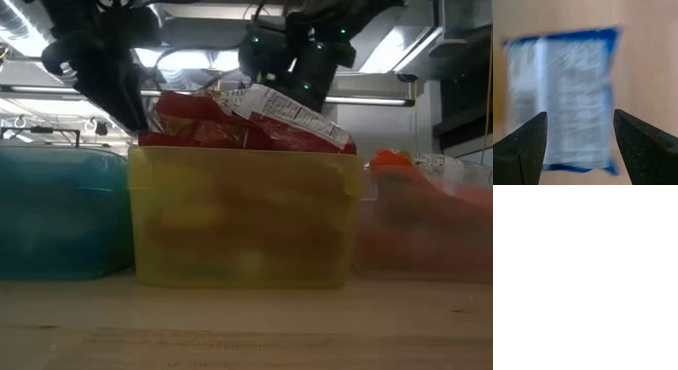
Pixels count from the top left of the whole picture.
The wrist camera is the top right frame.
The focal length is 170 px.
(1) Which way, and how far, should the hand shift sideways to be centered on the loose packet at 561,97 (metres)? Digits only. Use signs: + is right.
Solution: -0.012
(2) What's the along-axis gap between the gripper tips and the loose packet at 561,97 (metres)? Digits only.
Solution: 0.046
